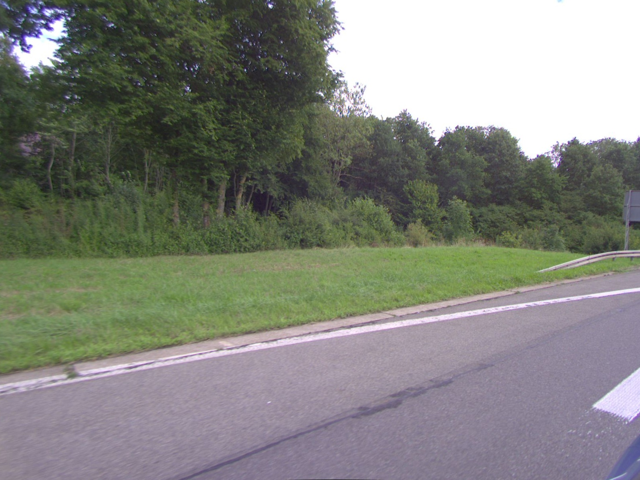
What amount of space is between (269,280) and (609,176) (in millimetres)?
56659

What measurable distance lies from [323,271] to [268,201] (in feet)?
112

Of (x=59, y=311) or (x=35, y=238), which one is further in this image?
(x=35, y=238)

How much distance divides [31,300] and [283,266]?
7227mm

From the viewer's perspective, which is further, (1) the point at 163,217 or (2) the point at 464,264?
(1) the point at 163,217

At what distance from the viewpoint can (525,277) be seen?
467 inches

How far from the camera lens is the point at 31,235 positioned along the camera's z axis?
43.8ft

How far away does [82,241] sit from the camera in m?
13.8

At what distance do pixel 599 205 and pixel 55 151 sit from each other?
203ft

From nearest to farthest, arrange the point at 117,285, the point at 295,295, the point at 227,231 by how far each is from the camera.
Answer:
the point at 295,295, the point at 117,285, the point at 227,231

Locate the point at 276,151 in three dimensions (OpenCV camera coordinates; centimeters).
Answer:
(-196, -383, 1791)

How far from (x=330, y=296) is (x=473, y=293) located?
156 inches

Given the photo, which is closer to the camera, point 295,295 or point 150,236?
point 295,295

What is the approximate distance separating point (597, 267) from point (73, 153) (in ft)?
118

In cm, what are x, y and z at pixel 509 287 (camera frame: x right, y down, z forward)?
(526, 126, 1083)

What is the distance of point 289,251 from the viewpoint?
1664cm

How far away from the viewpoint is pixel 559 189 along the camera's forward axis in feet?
168

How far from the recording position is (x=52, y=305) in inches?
260

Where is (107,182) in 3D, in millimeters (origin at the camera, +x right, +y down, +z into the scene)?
(-16938, -4433, 32301)

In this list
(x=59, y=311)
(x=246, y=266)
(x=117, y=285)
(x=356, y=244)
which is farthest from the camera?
(x=356, y=244)

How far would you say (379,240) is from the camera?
68.8 feet

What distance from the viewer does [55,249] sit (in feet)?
43.7

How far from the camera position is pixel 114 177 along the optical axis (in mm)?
36438
